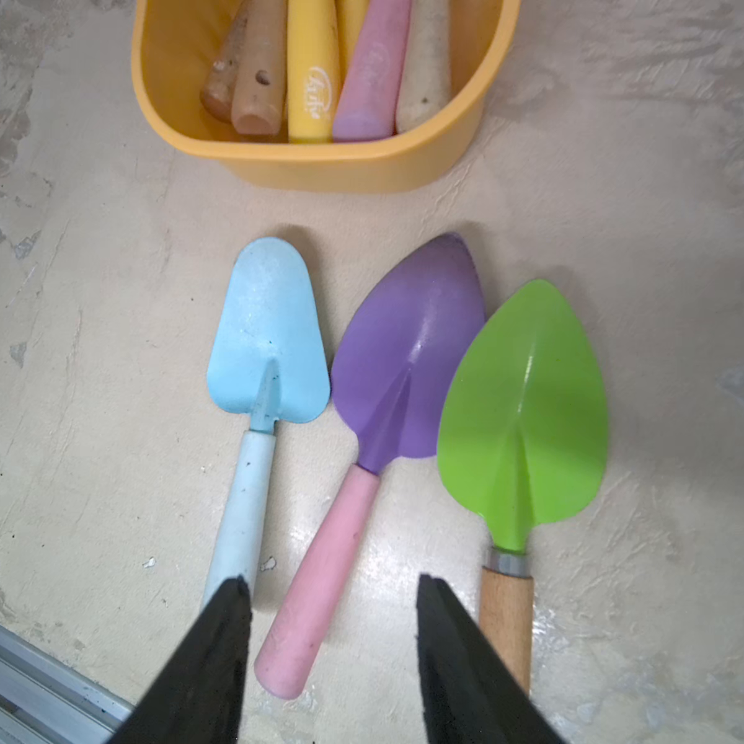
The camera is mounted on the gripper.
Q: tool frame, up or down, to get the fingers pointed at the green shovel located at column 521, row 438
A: In the gripper frame, the vertical direction toward the green shovel located at column 521, row 438 is down.
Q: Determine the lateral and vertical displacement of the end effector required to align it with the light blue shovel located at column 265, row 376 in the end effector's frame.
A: The sideways and vertical offset from the gripper's axis to the light blue shovel located at column 265, row 376 is 1.5 in to the left and 0.9 in down.
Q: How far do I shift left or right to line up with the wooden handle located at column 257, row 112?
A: To be in line with the wooden handle located at column 257, row 112, the fingertips should slide 1.4 in to the left.
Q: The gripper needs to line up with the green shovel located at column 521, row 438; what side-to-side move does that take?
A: For the fingers to line up with the green shovel located at column 521, row 438, the hand should shift 3.5 in to the right.
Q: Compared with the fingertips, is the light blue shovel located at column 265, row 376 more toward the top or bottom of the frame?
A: The light blue shovel located at column 265, row 376 is nearer the top of the frame than the fingertips.
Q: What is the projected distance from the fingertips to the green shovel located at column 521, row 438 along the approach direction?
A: Depth-wise, along the approach, the green shovel located at column 521, row 438 lies in front of the fingers by 4.0 in.
